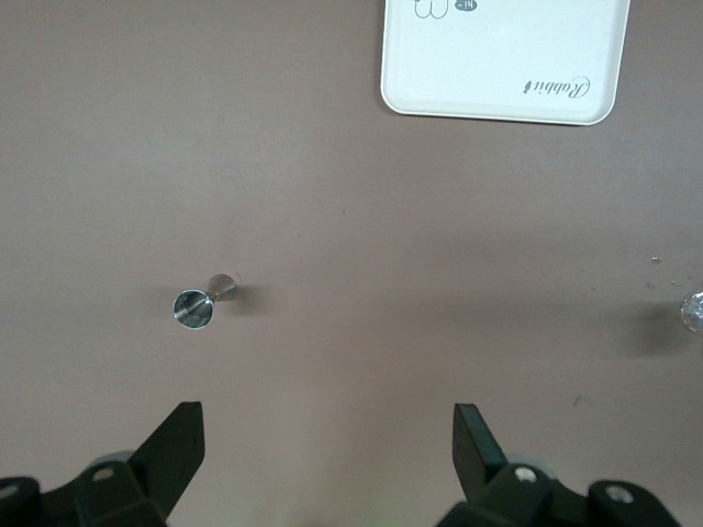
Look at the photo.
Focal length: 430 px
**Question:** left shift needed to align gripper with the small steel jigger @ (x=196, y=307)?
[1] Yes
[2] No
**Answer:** 1

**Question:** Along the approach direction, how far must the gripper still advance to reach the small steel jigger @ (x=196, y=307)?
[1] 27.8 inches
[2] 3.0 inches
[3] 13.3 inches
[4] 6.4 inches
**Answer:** 3

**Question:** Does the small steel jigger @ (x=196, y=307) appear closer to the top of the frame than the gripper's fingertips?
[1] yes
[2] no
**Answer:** 1

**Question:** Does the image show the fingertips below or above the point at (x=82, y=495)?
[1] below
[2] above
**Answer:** 2

